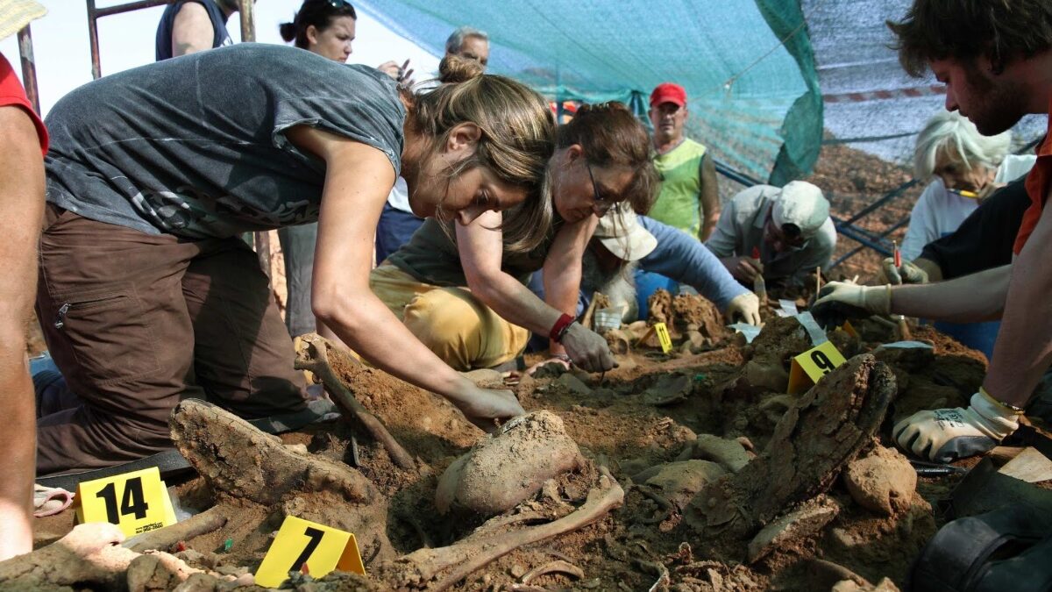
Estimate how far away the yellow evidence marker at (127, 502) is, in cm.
209.2
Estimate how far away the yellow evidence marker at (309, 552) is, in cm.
169.5
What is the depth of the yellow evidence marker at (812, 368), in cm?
266.6
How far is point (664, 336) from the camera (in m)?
4.32
